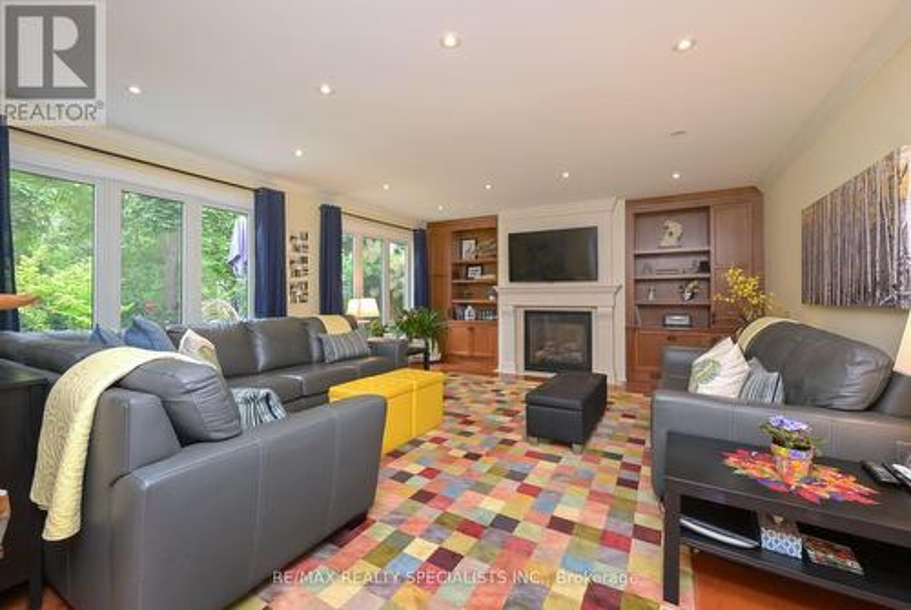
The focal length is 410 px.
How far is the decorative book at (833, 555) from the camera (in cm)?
135.7
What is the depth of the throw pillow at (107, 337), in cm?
202.1
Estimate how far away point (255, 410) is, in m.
1.660
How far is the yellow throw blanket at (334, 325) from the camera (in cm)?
448.8
